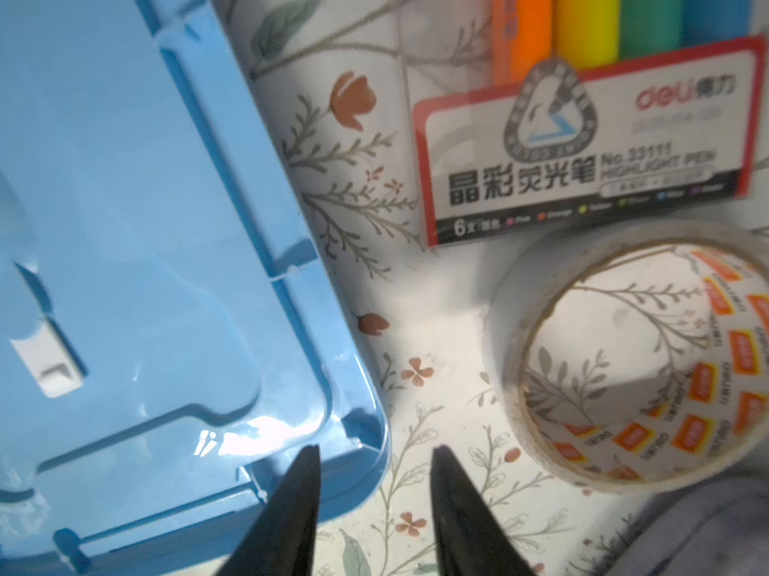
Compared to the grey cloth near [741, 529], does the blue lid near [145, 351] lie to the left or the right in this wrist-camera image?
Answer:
left
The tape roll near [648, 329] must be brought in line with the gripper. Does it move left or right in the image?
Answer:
left
